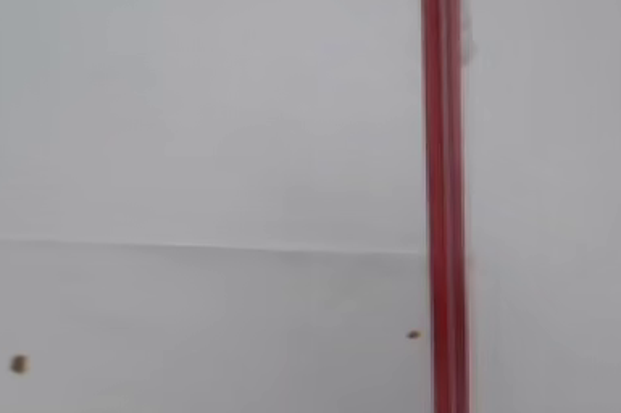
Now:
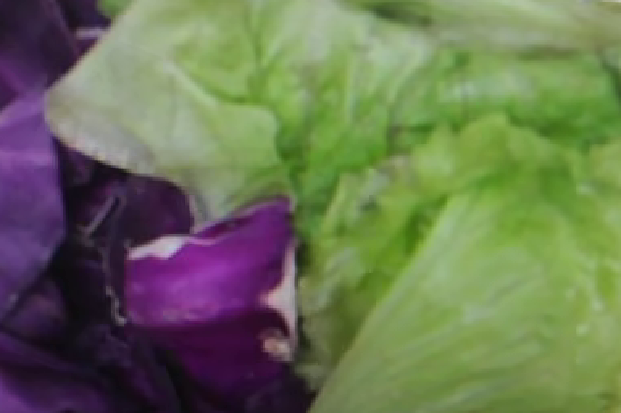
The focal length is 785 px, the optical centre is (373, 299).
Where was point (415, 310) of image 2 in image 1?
out of view
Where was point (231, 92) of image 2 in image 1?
out of view
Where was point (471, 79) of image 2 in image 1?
out of view
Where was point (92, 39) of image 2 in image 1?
out of view
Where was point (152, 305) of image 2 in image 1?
out of view
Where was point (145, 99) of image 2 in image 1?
out of view
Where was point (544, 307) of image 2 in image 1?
out of view
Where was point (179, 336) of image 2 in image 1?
out of view
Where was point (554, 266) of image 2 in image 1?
out of view
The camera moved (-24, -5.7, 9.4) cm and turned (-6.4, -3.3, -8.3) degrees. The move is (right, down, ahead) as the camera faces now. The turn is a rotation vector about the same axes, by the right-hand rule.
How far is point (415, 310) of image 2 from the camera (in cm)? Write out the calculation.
Match in image 1: out of view, so can't triangulate
Depth by eye ≈ 9.8 cm
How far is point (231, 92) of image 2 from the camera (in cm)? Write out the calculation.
Match in image 1: out of view, so can't triangulate
Depth by eye ≈ 10.6 cm
